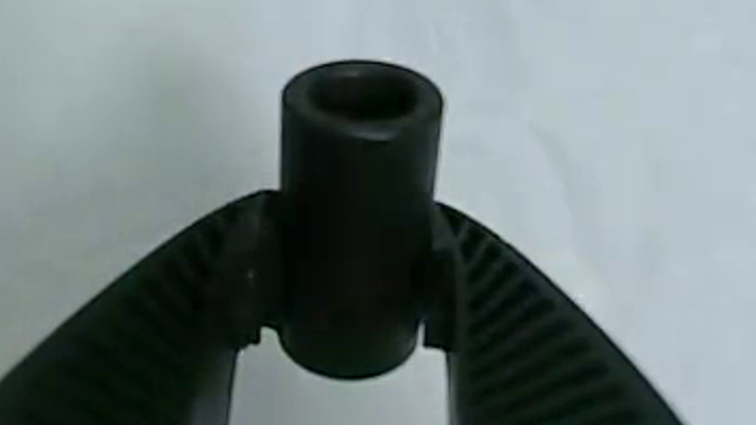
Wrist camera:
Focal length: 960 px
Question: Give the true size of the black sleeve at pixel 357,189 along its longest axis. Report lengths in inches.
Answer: ~1.7 inches.

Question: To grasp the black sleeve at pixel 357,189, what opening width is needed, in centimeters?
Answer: ~2.0 centimeters.

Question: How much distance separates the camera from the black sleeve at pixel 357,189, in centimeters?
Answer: ~12.0 centimeters.

